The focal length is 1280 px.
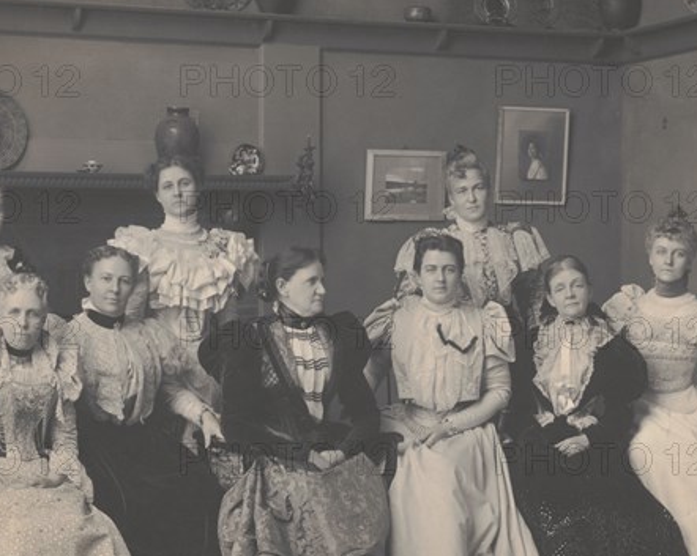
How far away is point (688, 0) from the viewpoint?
5895 mm

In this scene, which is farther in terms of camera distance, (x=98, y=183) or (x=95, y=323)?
(x=98, y=183)

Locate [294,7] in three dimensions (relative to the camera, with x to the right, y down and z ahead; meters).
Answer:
(-0.24, -1.20, 5.70)

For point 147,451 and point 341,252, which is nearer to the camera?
point 147,451

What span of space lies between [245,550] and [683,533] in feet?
5.49

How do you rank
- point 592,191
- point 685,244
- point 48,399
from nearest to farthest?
point 48,399 < point 685,244 < point 592,191

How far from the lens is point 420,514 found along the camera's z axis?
4.51 meters

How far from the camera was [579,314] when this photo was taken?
192 inches

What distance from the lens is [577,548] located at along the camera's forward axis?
4.62 m

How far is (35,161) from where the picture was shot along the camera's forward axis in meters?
5.42

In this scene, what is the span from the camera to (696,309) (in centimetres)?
491

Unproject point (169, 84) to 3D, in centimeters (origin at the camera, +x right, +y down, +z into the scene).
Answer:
(-77, -83, 550)

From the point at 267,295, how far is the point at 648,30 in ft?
7.90

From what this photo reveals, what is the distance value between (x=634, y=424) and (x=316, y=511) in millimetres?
1398

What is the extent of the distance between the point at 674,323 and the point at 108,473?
2.21 m

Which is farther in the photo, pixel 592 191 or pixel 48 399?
pixel 592 191

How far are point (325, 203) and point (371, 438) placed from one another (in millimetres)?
1567

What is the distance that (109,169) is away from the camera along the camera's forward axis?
18.3 feet

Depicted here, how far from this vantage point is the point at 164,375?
14.8 feet

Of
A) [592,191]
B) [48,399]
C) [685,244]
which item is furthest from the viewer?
[592,191]

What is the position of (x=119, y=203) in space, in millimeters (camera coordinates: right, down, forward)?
(-1016, -328, 5672)

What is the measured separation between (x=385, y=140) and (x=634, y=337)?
145 cm

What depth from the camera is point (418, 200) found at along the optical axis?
18.2 ft
